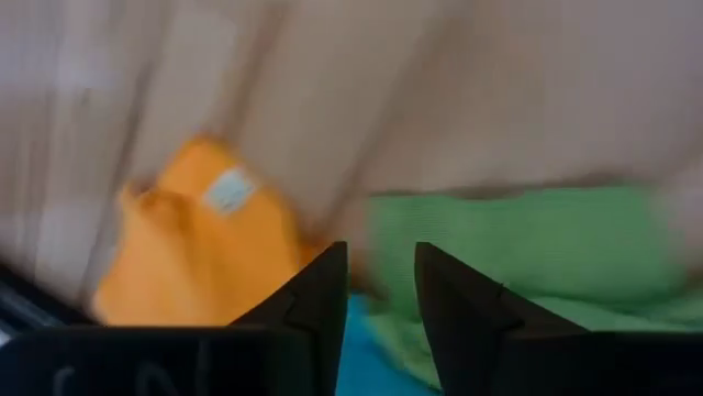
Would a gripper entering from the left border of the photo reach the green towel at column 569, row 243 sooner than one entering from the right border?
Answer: no
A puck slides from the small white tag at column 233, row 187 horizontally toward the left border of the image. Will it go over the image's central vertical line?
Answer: no
